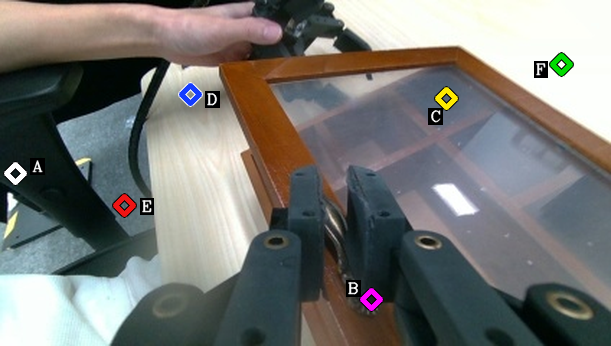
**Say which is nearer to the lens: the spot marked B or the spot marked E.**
the spot marked B

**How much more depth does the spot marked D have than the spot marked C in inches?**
roughly 6.2 inches

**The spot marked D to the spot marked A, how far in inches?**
roughly 8.5 inches

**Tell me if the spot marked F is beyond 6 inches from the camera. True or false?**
true

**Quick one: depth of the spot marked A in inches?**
roughly 14.1 inches

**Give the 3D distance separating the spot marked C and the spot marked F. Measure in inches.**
roughly 6.2 inches

